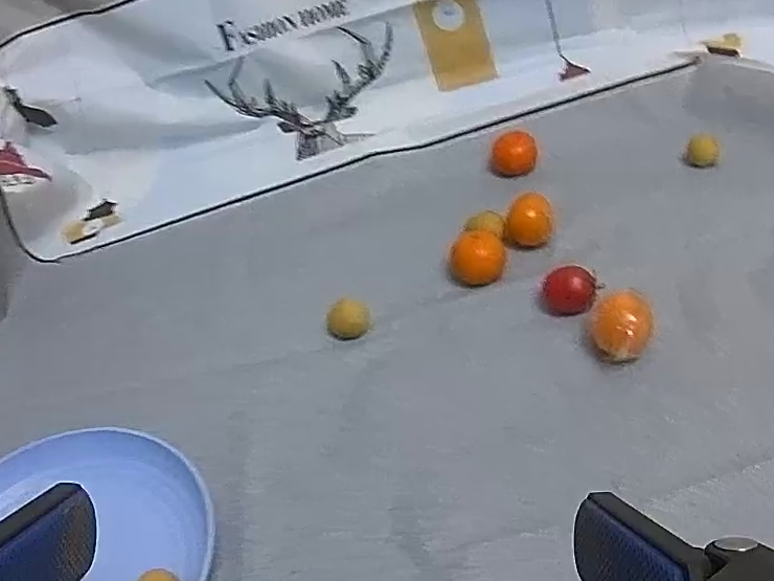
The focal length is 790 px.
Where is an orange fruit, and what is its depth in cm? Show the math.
Location: (618, 325)
Edge pixels: (620, 291), (620, 361)
Size in the image = 361 - 291 = 70 px
Real size: about 4.2 cm
Depth = focal length * real size / size in the image = 790 * 4.2 / 70 = 47.4 cm
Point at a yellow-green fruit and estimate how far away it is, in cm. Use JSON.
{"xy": [345, 320], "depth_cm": 53.1}
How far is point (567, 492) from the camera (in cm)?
39.0
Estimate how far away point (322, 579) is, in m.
0.39
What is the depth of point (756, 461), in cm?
36.9
